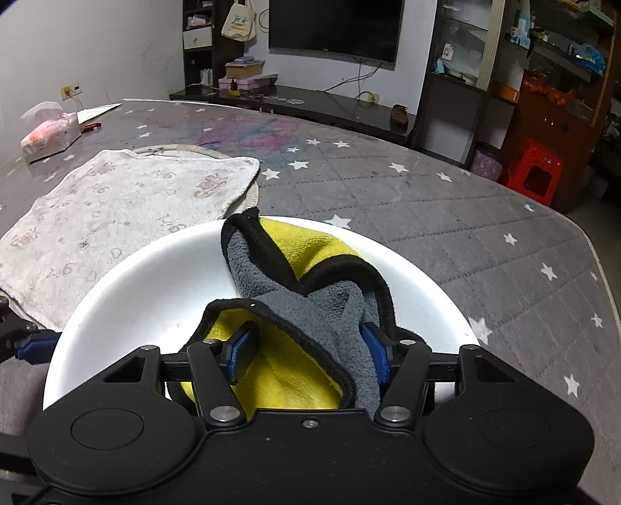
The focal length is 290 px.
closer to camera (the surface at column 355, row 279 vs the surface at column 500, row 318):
The surface at column 355, row 279
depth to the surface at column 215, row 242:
179 mm
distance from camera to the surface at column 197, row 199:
274 mm
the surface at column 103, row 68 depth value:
1323 mm
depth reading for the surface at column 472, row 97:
1486 mm
